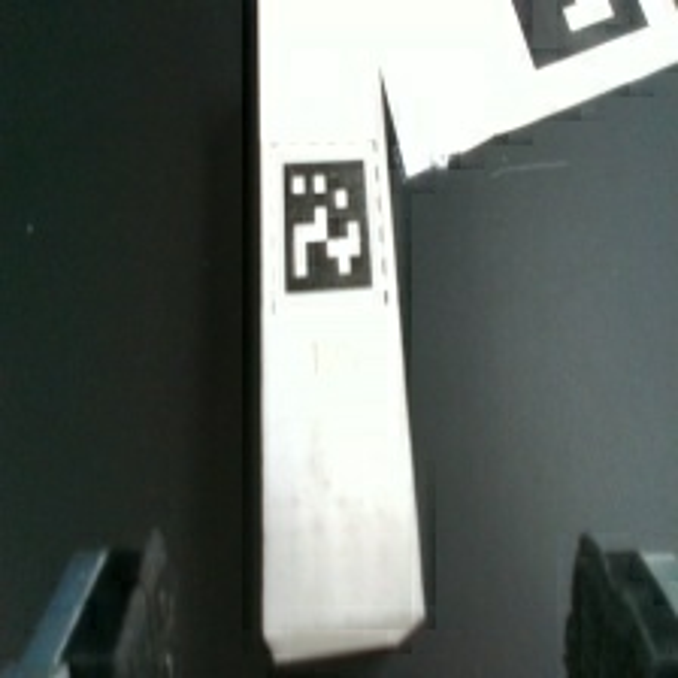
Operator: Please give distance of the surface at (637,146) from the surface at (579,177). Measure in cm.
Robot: 2.3 centimetres.
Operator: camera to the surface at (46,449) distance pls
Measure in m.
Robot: 0.123 metres.
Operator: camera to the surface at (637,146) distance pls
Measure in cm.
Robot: 15.8 centimetres.
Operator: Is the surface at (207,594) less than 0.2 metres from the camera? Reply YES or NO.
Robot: YES.
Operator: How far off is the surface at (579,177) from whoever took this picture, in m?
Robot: 0.154 metres.
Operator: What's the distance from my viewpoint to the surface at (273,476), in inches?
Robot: 3.6 inches.
